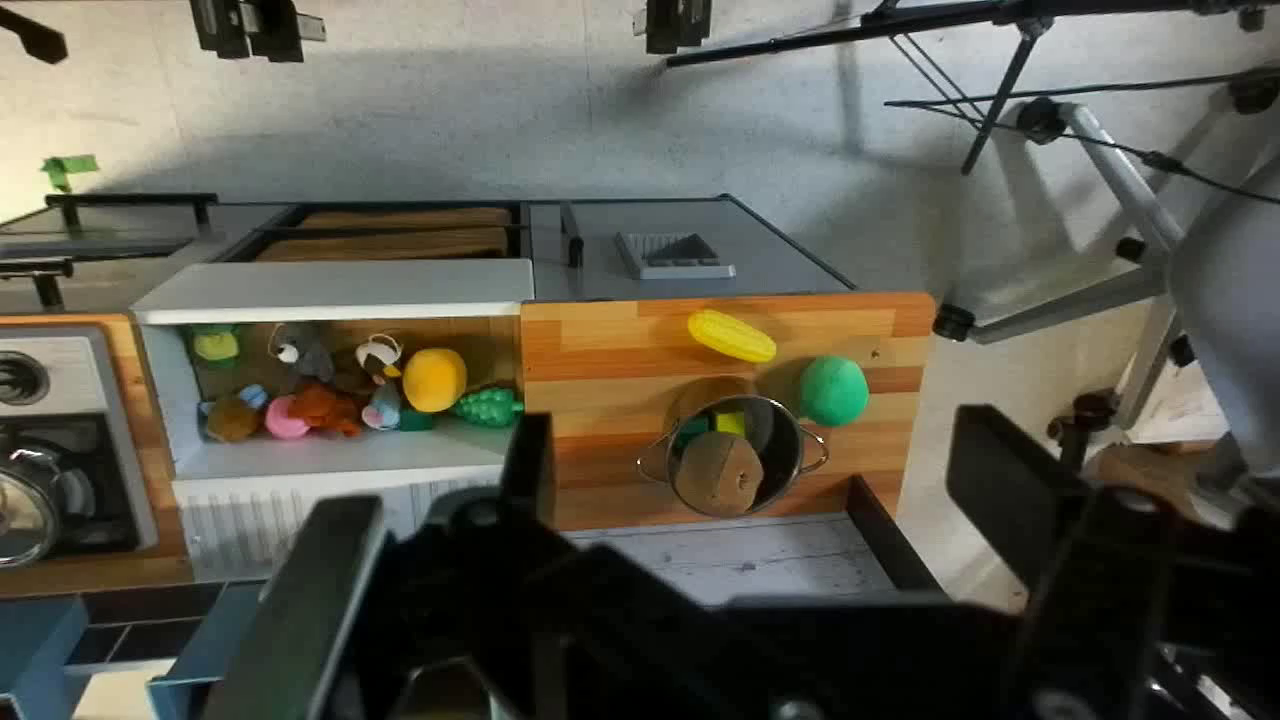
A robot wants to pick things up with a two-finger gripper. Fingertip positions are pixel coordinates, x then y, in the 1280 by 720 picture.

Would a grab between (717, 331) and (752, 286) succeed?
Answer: No

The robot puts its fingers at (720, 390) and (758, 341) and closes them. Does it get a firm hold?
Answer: No

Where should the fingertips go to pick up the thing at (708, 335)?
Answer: [[681, 330], [773, 328]]

